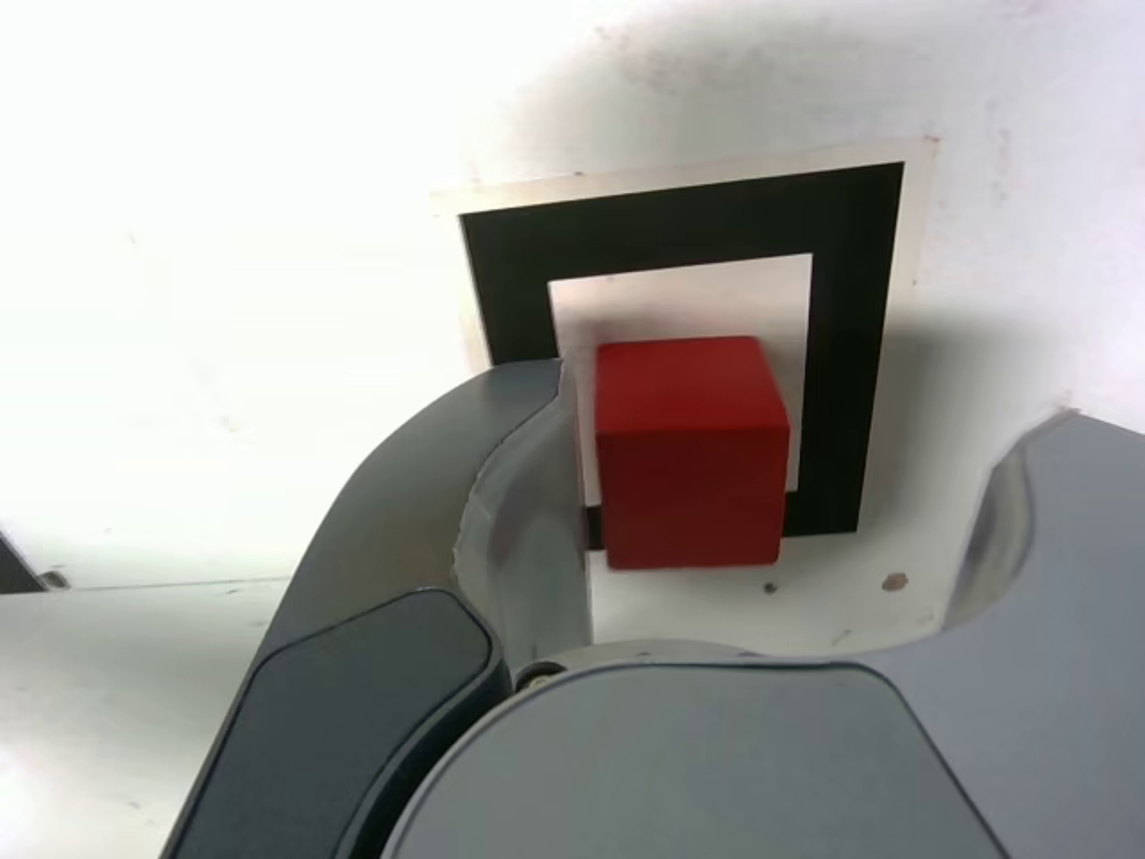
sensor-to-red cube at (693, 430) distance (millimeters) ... 142
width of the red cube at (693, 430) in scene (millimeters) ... 39
